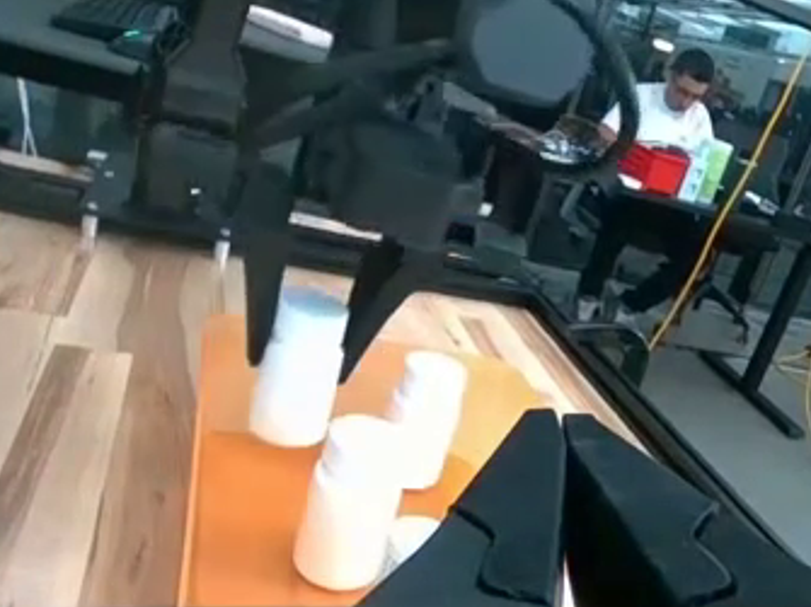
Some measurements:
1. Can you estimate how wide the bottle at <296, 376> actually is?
1.5 inches
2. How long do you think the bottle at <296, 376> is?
3.2 inches
